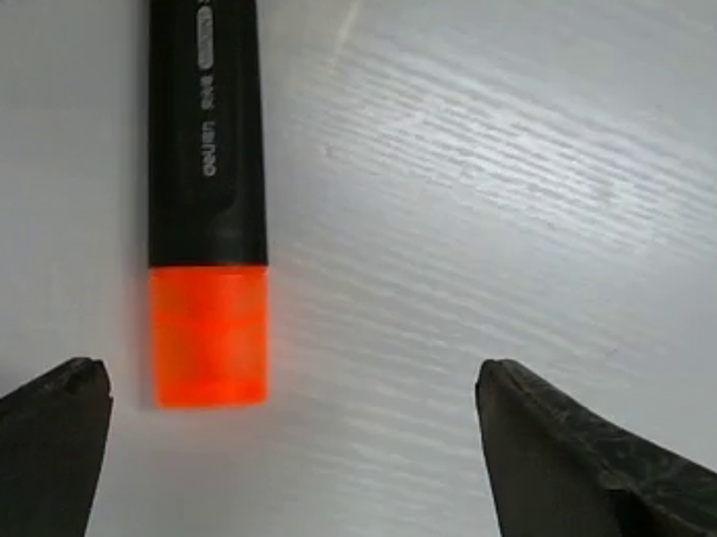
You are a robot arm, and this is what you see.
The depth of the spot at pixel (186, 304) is 17.9 cm.
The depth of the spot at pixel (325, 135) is 19.7 cm.
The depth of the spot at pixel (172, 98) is 17.9 cm.
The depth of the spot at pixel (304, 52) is 19.5 cm.
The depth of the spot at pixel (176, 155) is 17.8 cm.
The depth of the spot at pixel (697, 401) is 22.1 cm.
